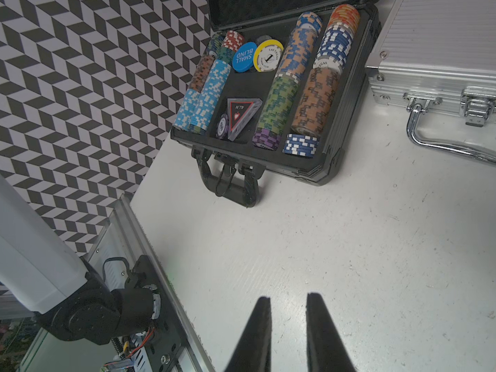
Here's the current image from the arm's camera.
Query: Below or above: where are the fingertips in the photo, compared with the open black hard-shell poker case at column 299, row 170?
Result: below
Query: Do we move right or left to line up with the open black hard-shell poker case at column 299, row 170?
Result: right
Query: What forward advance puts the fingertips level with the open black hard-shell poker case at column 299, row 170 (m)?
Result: 0.16
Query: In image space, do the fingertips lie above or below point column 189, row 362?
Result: above
